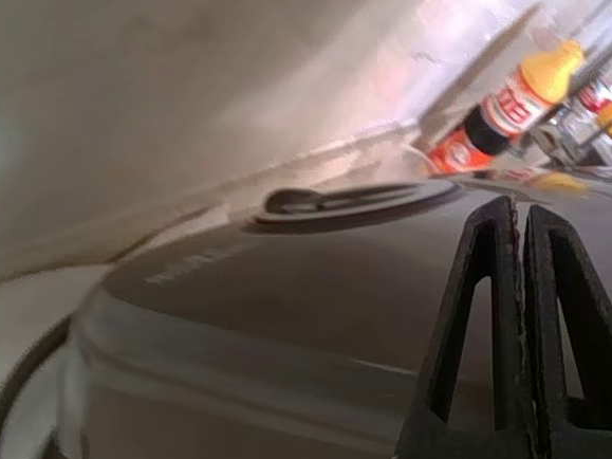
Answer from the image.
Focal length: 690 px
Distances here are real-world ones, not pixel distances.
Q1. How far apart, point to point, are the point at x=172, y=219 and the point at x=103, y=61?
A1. about 17.8 cm

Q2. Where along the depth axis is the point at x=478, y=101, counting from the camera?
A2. about 77.3 cm

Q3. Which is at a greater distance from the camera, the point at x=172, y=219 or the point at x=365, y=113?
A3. the point at x=365, y=113

